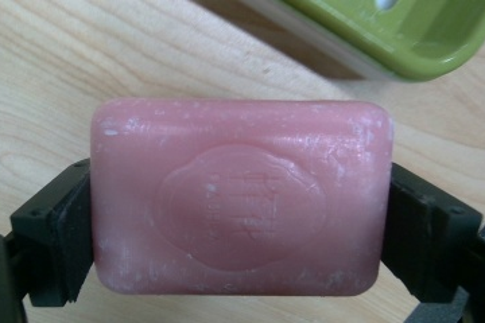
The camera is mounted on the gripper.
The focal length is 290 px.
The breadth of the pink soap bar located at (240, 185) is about 0.047 meters.
